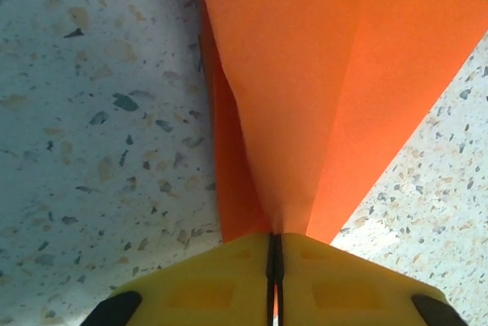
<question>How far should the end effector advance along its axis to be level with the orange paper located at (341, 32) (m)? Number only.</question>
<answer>0.024</answer>
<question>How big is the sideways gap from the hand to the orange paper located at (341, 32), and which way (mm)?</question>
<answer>right: 16</answer>
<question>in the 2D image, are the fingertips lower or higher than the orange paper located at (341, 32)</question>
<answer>lower</answer>
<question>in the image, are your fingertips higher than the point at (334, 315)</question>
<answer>yes</answer>
